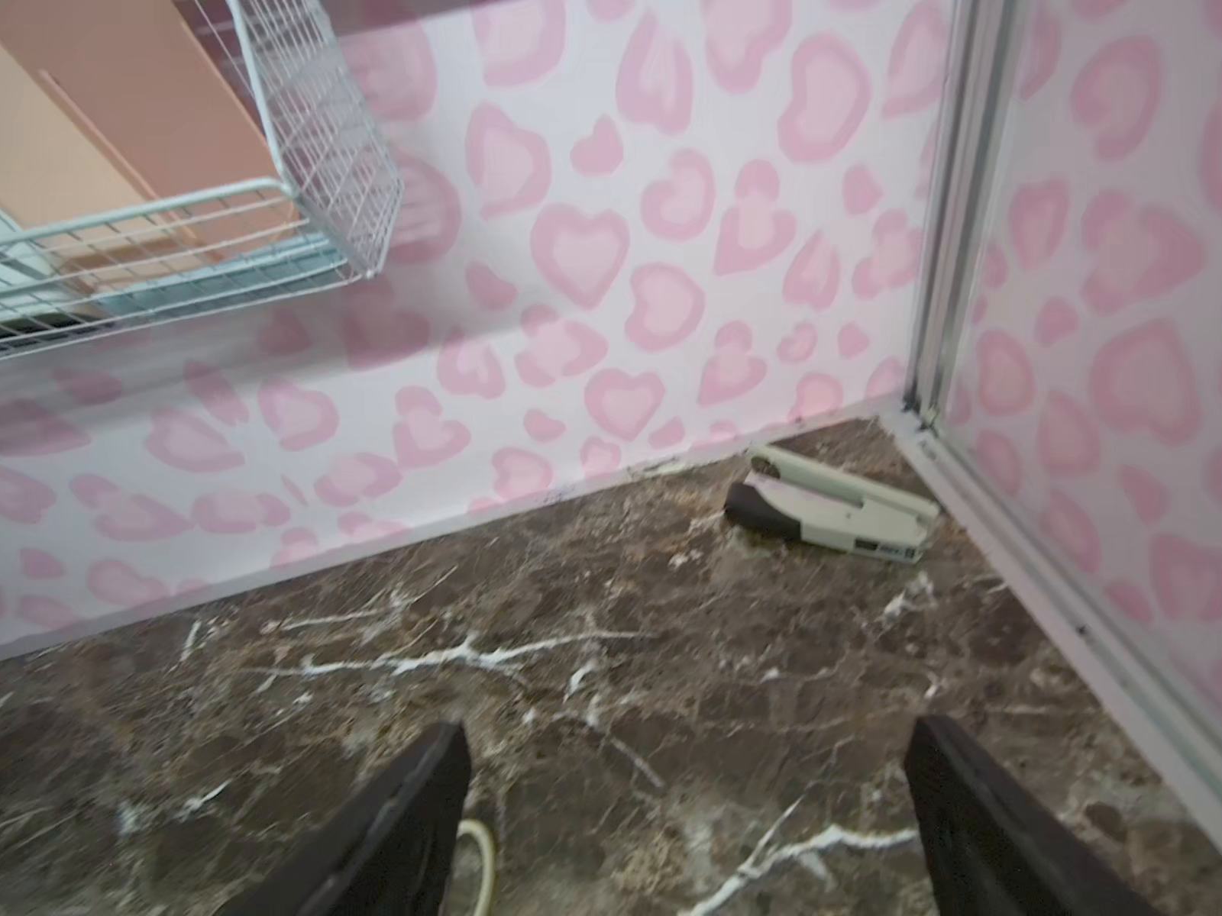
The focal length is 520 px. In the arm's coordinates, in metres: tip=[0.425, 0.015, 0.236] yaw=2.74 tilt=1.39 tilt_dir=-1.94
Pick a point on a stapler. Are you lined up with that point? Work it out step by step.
Stapler: pixel (831, 514)
Spot straight below the gripper: below the image
Gap right in the image ≈ 0.083 m
Gap up in the image ≈ 0.235 m
Image right, in the arm's axes = (cos(yaw), sin(yaw)) = (cos(2.74), sin(2.74)) = (-0.920, 0.391)
Image up, in the arm's axes = (-sin(yaw), cos(yaw)) = (-0.391, -0.920)
Move = gap right · image right + gap up · image up = 0.083 · (-0.920, 0.391) + 0.235 · (-0.391, -0.920) = (-0.168, -0.184) m
Target = tip + move = (0.425, 0.015) + (-0.168, -0.184) = (0.257, -0.169) m
Length of the move = √((-0.168)² + (-0.184)²) = 0.249 m
Lined up (within 0.02 m)? 0.249 ≥ 0.02, so no
